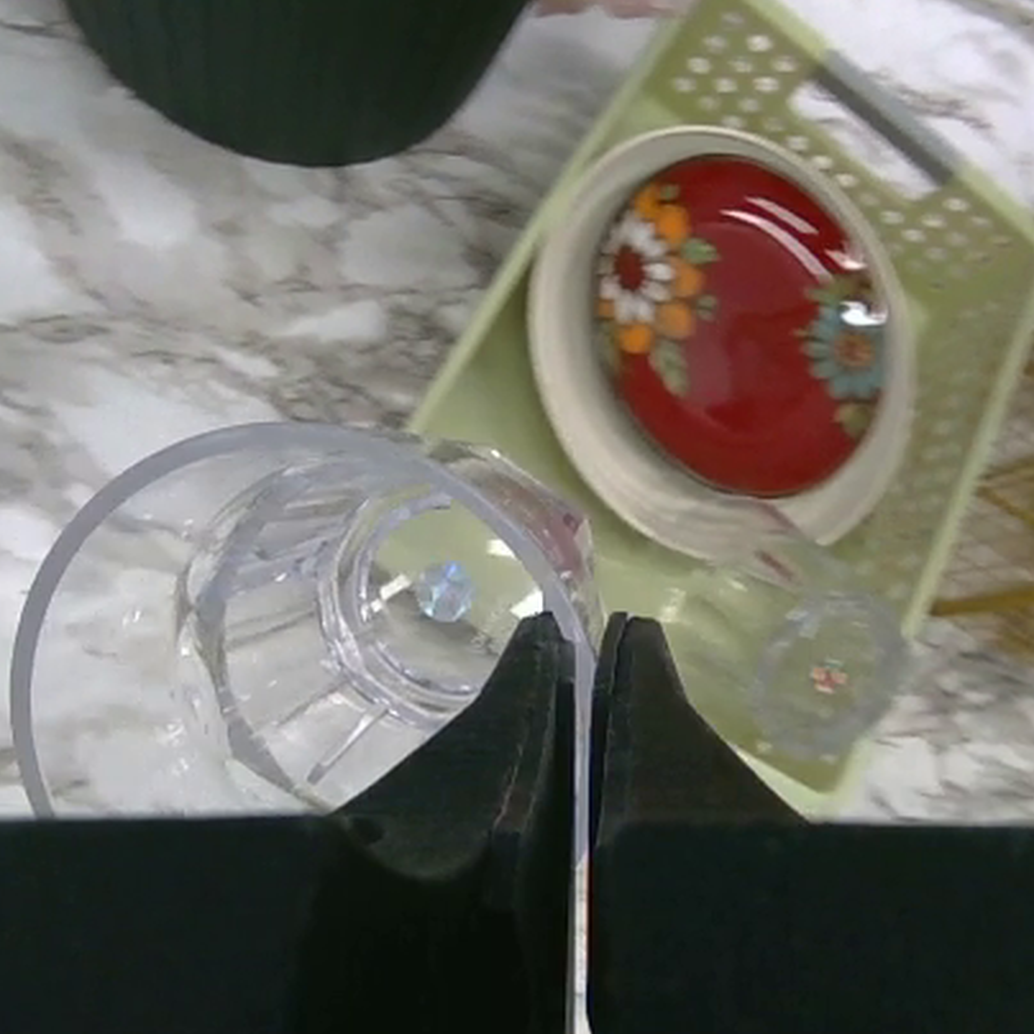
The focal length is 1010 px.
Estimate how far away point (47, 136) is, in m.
0.383
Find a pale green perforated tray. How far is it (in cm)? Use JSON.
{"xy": [728, 65], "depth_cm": 45.8}
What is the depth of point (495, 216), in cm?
45.2
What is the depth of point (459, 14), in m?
0.329
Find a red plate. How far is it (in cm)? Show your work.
Position in the image: (740, 318)
Edges: (624, 211), (858, 445)
Size in pixels = √((858 - 624)² + (445 - 211)²) = 331 px
Physical size ≈ 15.5 cm
Distance = focal length · physical size / size in pixels = 1010 · 15.5 / 331 = 47.3 cm
